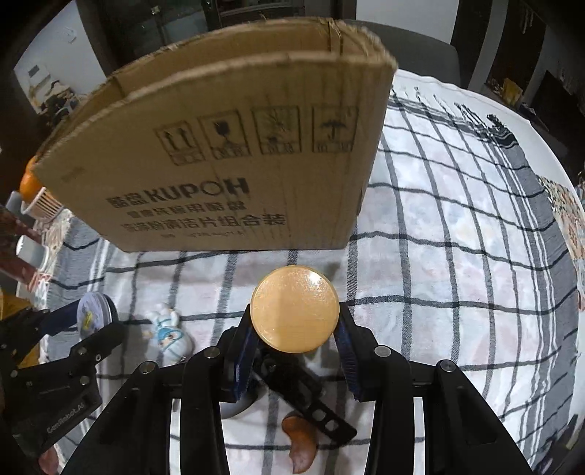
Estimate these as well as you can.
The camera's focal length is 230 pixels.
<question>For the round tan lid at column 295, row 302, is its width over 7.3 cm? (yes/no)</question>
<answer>no</answer>
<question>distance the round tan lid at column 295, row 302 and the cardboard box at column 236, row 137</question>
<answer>7.3 cm</answer>
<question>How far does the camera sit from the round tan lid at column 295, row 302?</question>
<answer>9.6 cm</answer>
